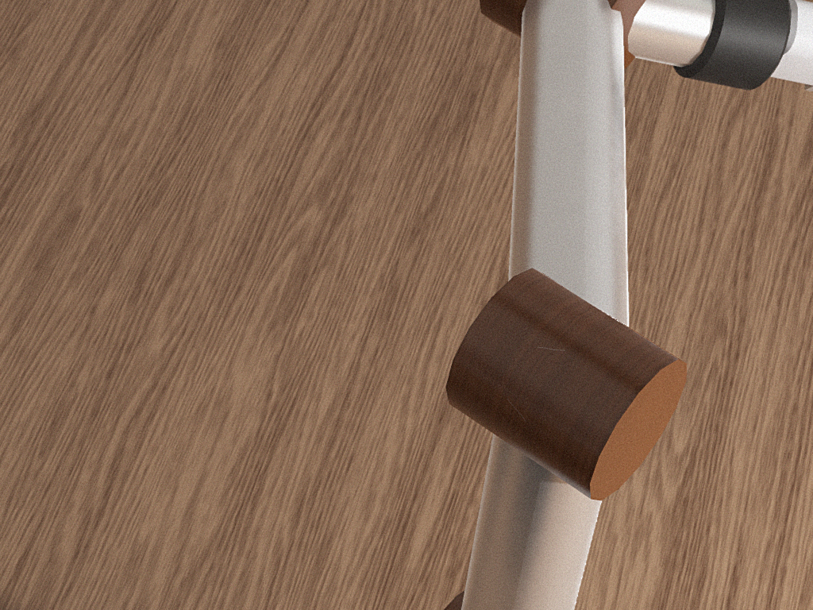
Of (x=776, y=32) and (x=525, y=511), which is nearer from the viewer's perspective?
(x=525, y=511)

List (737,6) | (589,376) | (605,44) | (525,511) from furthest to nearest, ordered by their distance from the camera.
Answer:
1. (737,6)
2. (605,44)
3. (525,511)
4. (589,376)

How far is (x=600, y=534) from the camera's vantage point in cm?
126.6

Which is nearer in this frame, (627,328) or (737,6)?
(627,328)

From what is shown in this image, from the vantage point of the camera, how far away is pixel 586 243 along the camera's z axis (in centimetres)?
85.8

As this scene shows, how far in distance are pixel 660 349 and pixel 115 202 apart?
0.697 meters

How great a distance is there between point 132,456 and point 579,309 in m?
0.541

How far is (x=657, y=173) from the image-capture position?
4.819 ft

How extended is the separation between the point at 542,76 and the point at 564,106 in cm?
3.3

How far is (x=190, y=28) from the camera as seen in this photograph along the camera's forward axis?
5.068 ft

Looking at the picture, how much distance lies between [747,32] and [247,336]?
17.25 inches

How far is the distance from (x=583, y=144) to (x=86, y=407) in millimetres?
508

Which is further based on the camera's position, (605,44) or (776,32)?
(776,32)

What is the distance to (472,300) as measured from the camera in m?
1.384

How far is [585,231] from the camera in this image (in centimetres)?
86.4

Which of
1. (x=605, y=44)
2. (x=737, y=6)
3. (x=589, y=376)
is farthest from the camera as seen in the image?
(x=737, y=6)

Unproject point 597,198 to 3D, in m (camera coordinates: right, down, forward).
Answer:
(0.083, -0.046, 0.886)

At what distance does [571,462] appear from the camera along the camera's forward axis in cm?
79.7

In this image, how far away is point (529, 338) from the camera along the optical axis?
80.2 cm

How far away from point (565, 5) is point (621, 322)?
23.8cm

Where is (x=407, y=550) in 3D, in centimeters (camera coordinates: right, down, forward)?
(0.1, 15.0, 125.3)

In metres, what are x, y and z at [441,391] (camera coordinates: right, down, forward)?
(0.023, 0.056, 1.333)

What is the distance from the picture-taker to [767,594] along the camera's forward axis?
124.4 cm
